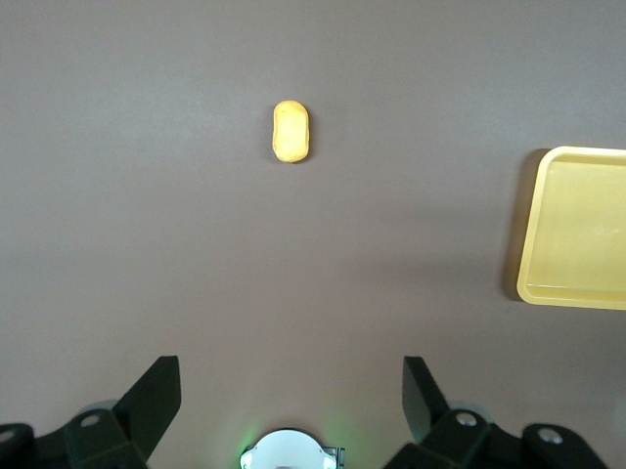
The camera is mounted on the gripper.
From the camera's viewpoint, the farther of the spot at (437,28) and the spot at (445,393) is the spot at (445,393).
The real-world distance between the spot at (156,52) and the spot at (512,141) is approximately 23 inches.
The actual distance between the spot at (190,87) and the spot at (445,393) is close to 28 inches.
Along the camera's viewing axis, the spot at (606,244) is 25 inches out.
The distance between the lens and the spot at (512,141) is 24 inches.
Along the camera's viewing axis, the spot at (190,87) is 24 inches out.
Along the camera's viewing axis, the spot at (156,52) is 23 inches out.
